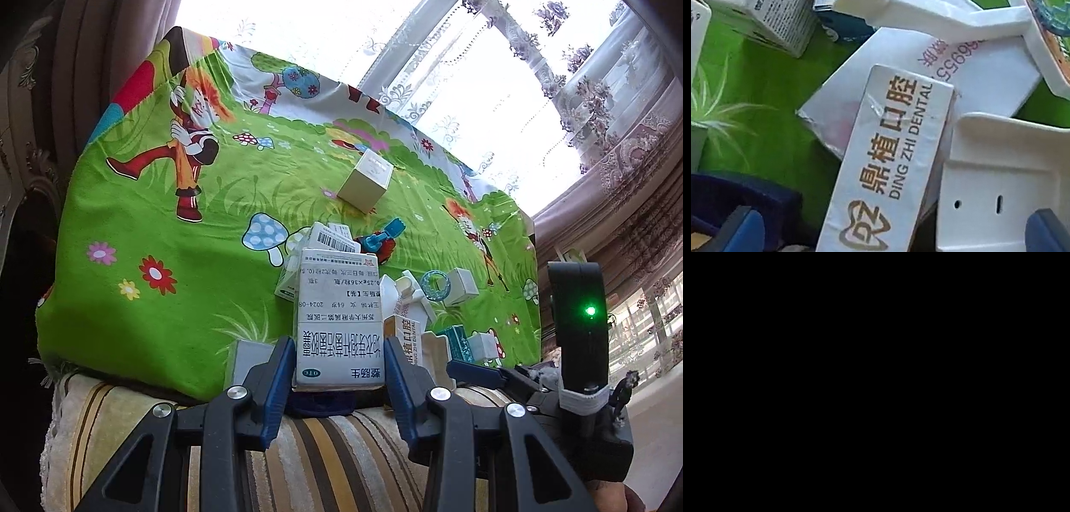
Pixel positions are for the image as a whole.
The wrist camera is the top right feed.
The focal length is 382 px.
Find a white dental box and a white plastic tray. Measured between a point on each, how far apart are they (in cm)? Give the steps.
White dental box: pixel (884, 185), depth ≈ 12.5 cm
White plastic tray: pixel (1013, 204), depth ≈ 14.5 cm
Gap in the image plane ≈ 5.3 cm
Depth gap = 14.5 - 12.5 = 2.0 cm
Distance = sqrt(gap in the image plane^2 + depth gap^2) = sqrt(5.3^2 + 2.0^2) = 5.7 cm
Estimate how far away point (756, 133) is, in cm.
18.6
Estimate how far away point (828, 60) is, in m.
0.194
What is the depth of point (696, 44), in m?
0.110
